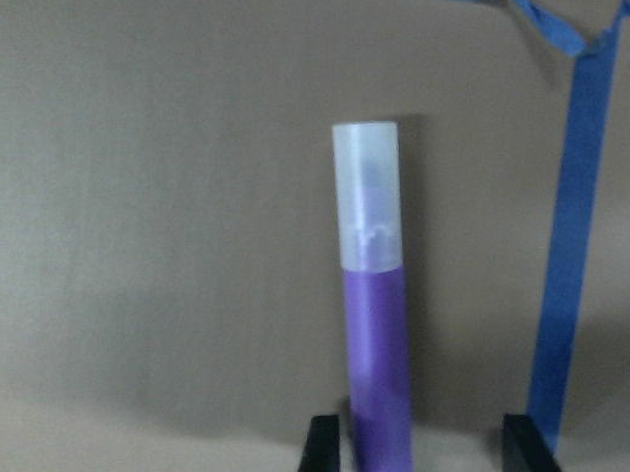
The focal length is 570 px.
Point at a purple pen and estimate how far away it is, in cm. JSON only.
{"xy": [363, 146], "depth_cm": 13.7}
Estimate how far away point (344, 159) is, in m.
0.139
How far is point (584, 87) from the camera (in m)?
0.141
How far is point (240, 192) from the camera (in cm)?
14.5
